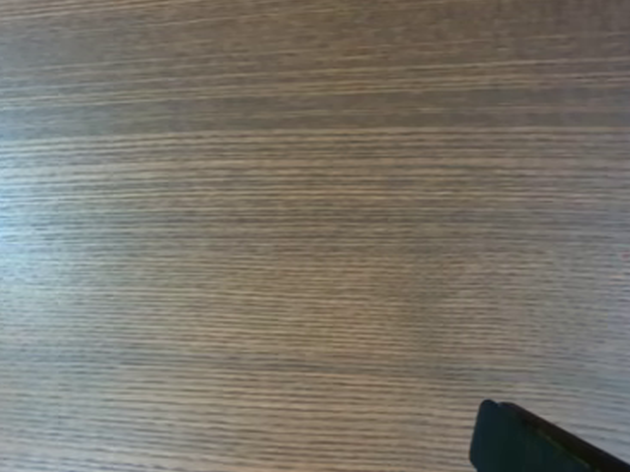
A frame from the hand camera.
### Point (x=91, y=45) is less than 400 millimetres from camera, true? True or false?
True.

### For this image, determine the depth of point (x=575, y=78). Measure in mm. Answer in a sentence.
It's 228 millimetres away.

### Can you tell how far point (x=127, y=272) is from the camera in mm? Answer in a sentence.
It's roughly 233 millimetres from the lens.

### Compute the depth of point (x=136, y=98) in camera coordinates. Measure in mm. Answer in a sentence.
The depth is 230 millimetres.

